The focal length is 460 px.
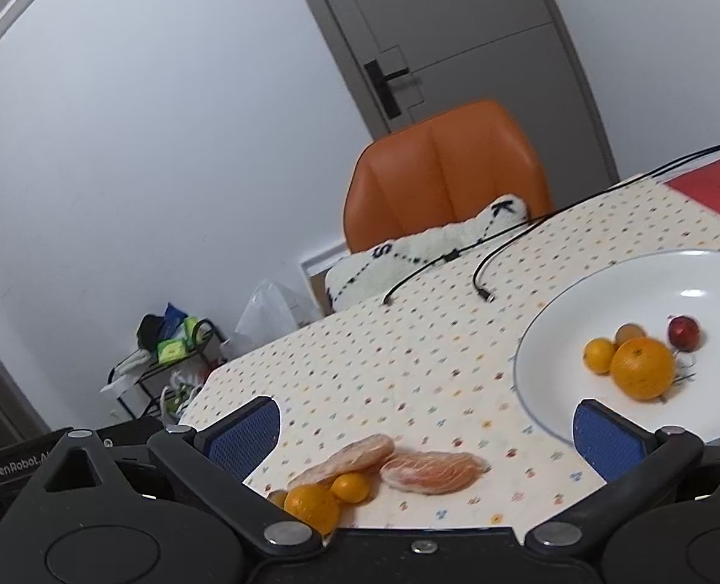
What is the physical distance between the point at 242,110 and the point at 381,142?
2.945 feet

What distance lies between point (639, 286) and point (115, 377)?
220.1 centimetres

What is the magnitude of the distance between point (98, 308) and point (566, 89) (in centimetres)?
236.0

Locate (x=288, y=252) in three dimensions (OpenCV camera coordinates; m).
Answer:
(-0.300, -0.166, 1.909)

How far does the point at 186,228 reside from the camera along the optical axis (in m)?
1.893

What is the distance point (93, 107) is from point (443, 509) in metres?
2.131

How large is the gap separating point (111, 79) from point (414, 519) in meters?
2.075

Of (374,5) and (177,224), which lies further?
(177,224)

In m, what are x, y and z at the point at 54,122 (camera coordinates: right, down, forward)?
(-1.477, -0.779, 1.721)

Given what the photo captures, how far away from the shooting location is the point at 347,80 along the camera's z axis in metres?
1.613

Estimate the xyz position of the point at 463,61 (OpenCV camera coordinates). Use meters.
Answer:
(0.366, -0.872, 1.554)

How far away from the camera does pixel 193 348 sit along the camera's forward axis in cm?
185.7

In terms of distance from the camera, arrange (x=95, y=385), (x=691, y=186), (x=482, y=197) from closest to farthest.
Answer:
1. (x=691, y=186)
2. (x=482, y=197)
3. (x=95, y=385)

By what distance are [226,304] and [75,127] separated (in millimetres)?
1121

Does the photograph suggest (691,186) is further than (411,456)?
Yes

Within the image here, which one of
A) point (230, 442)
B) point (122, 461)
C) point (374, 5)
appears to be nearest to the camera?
point (122, 461)

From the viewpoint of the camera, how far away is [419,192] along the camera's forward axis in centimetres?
101.3

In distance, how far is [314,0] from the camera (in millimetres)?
1489

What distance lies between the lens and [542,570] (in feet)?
0.155

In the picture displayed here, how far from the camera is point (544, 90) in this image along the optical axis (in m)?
1.571

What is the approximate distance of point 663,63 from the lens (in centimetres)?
96.0

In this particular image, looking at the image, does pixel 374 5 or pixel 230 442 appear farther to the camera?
pixel 374 5

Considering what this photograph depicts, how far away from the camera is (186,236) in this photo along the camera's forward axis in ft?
6.259
